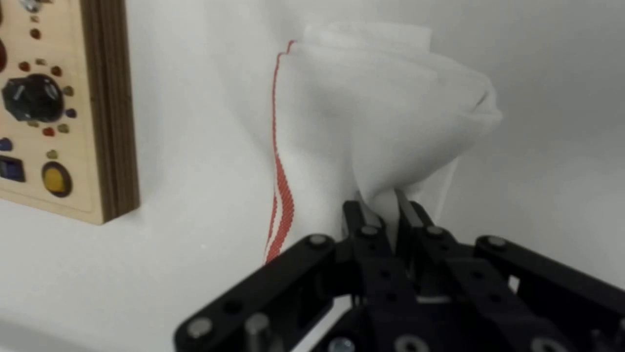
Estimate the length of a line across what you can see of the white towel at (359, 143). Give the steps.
Actual size ≈ 8.6 cm
Opposite edges: (273, 139), (467, 148)
Apparent size = √((467 − 273)² + (148 − 139)²) = 194 px
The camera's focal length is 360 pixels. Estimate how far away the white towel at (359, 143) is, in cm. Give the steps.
Distance = focal length × actual size / apparent size = 360 × 8.6 / 194 = 16.0 cm
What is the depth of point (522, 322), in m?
0.08
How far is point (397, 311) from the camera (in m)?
0.08
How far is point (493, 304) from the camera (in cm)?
8.7
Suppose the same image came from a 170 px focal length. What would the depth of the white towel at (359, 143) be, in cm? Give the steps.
Distance = focal length × actual size / apparent size = 170 × 8.6 / 194 = 7.5 cm
